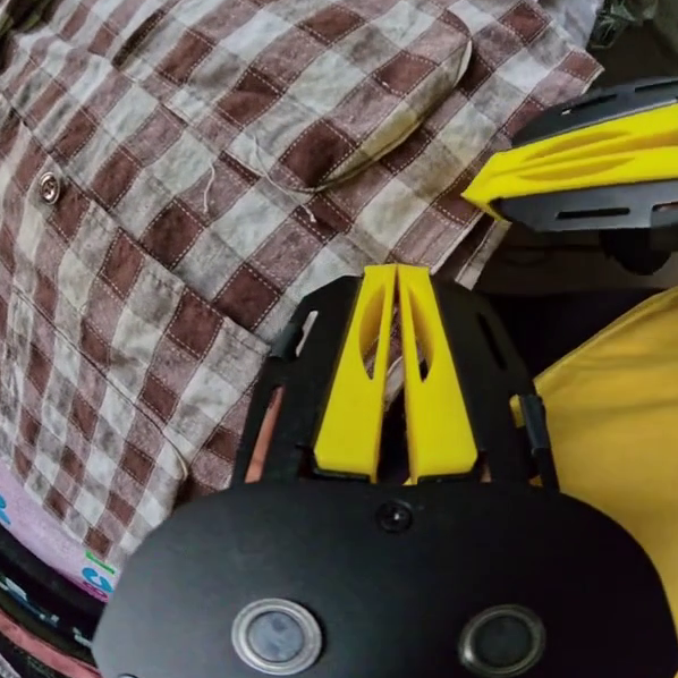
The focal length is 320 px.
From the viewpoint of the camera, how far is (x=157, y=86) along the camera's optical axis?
0.157 metres

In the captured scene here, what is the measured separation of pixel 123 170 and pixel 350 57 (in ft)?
0.556

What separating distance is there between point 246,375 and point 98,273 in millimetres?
124

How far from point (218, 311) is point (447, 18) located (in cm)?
26.4

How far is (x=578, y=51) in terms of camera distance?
147mm

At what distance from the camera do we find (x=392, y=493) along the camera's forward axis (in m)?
0.056

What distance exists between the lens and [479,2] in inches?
5.36

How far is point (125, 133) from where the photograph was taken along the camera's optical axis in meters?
0.162

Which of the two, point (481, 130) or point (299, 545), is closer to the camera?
point (299, 545)

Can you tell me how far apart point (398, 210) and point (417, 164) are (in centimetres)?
3.2

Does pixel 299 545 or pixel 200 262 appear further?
pixel 200 262

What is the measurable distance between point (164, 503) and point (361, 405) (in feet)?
0.951

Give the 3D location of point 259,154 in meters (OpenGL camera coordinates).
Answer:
(-0.053, 0.110, -0.173)

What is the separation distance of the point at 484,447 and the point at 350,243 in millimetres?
157

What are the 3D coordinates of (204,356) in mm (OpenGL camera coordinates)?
(-88, -14, -203)

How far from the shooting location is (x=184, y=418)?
0.747 ft

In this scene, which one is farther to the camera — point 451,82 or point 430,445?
point 451,82

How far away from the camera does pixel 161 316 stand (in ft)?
0.634

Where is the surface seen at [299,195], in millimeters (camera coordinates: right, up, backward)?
(-26, 88, -185)

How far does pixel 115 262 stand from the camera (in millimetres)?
178

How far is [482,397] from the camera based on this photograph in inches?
2.94
